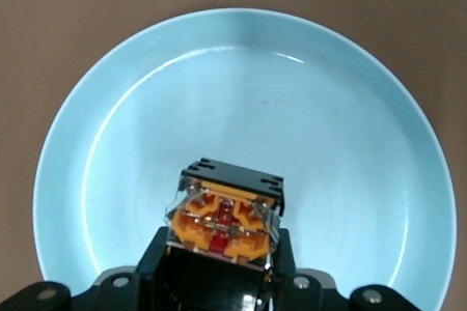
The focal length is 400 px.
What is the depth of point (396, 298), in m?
0.109
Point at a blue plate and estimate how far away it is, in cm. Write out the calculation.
Pixel: (266, 91)
Endpoints: (45, 143), (447, 170)
Size in pixels = √((447 - 45)² + (170 - 143)²) = 403 px
Real size ≈ 17.8 cm
Distance = focal length × real size / size in pixels = 400 × 17.8 / 403 = 17.7 cm
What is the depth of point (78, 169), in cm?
19.3
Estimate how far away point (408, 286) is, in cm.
17.9
